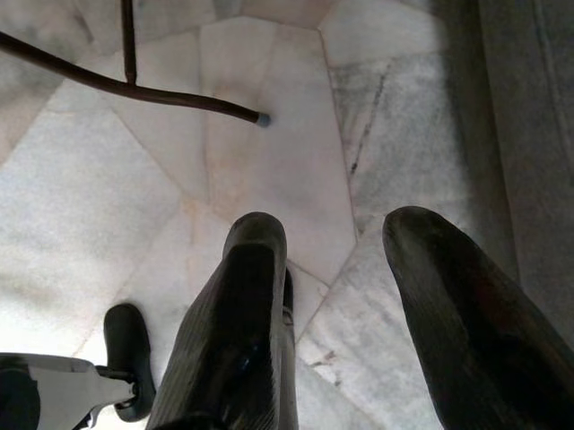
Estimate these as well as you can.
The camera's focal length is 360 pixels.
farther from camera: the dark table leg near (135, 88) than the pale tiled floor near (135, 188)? no
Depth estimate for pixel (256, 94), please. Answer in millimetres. About 670 mm from the camera.
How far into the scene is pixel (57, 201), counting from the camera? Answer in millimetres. 655 mm.
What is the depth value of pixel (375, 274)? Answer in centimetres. The camera is 63.9 cm from pixel (375, 274).
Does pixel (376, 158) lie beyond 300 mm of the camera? yes
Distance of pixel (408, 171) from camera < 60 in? yes
